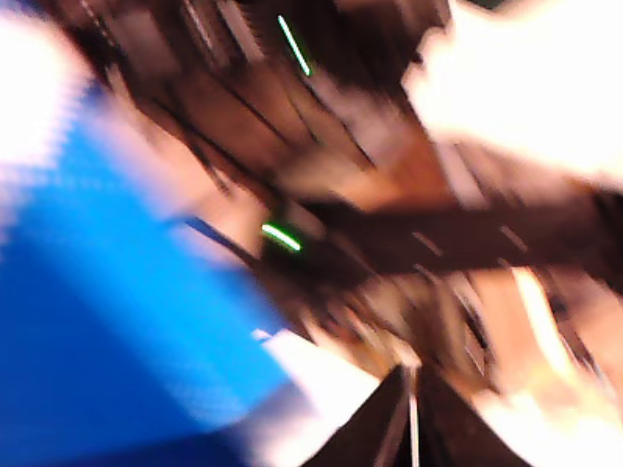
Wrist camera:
Along the camera's viewing axis, pixel [556, 50] is 0.420 metres out.
The z-distance from the camera to pixel [306, 261] is 0.523 metres.
Relative to pixel [345, 77], pixel [395, 241] is further back by 0.110 metres.
In this image, the depth of pixel [414, 395] is roughly 0.116 metres.
The range from the camera to pixel [614, 135] is 0.433 metres.
From the lens, pixel [590, 225] is about 0.505 metres away.
A string stretched from pixel [556, 50] to pixel [345, 77] would measure 0.132 metres.
